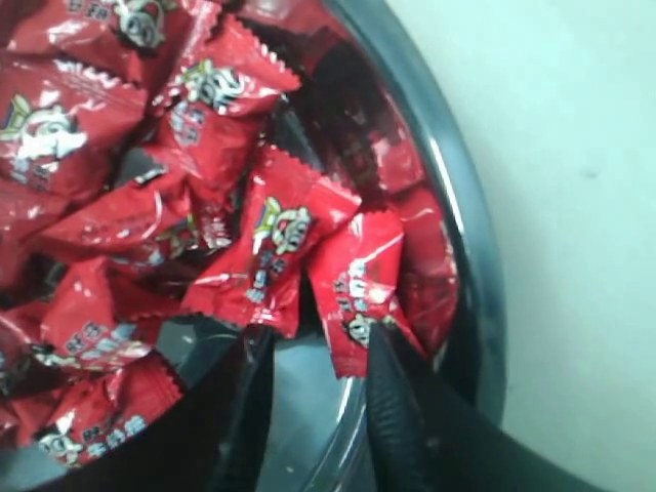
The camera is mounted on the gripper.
(1) the camera and the point at [255, 318] more than 20 centimeters apart?
Solution: no
(2) From where this photo was taken, how far away is the point at [452, 133] in centimetres? Just the number.
Solution: 9.7
(3) The point at [539, 144] is how far from the camera in centimetres? Just the number.
Solution: 13.8
(4) Give me the depth of the point at [54, 178]. I need it in centimetres. Just the number.
Solution: 11.2
(5) Q: distance between the point at [255, 318] and the point at [54, 178] in centimetres? Just the number.
Solution: 5.4
